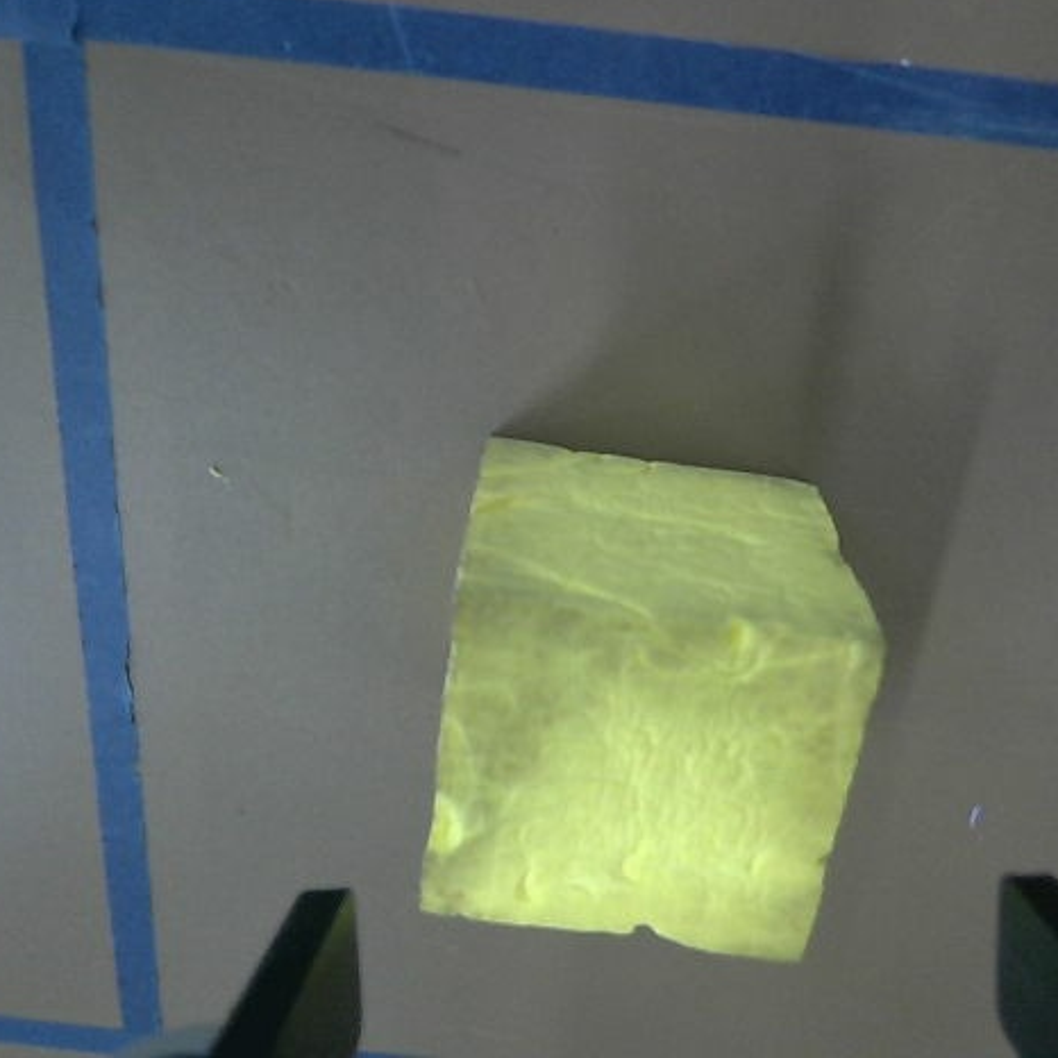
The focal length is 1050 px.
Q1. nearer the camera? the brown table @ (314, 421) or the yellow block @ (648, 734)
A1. The yellow block.

